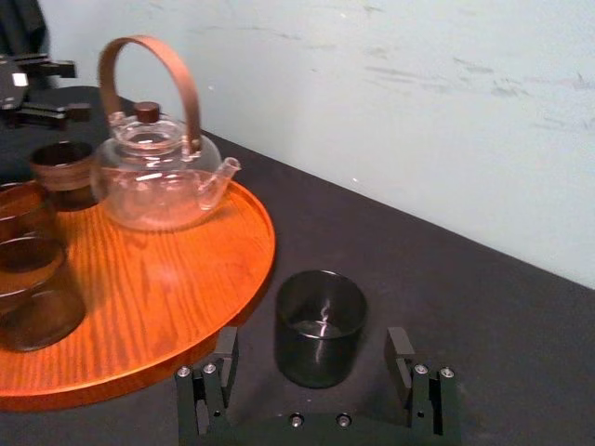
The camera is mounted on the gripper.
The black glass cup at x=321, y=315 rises 2.4 inches from the table.
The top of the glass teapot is 6.5 inches above the table.
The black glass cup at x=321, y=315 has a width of 2.3 inches.
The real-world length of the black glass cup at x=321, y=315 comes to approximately 3.3 inches.
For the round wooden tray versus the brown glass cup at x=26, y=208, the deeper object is the brown glass cup.
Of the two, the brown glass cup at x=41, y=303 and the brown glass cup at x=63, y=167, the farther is the brown glass cup at x=63, y=167.
